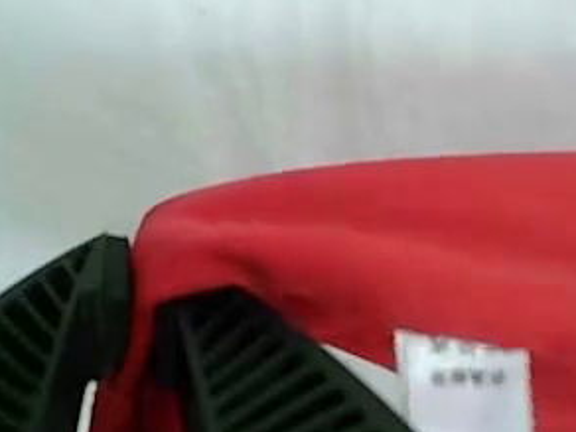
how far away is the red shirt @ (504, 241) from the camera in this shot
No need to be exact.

Roughly 14 centimeters.

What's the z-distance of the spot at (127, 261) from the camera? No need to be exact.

Roughly 13 centimeters.

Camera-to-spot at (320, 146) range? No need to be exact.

Roughly 17 centimeters.

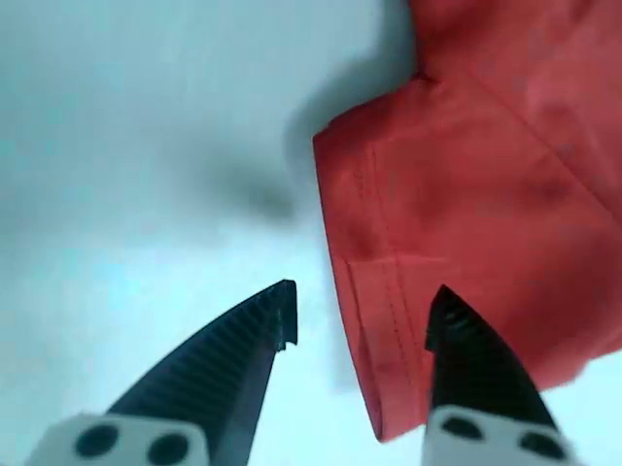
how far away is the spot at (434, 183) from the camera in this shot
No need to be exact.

Roughly 15 centimeters.

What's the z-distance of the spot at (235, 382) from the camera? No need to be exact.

Roughly 9 centimeters.

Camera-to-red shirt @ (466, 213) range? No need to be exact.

Roughly 15 centimeters.

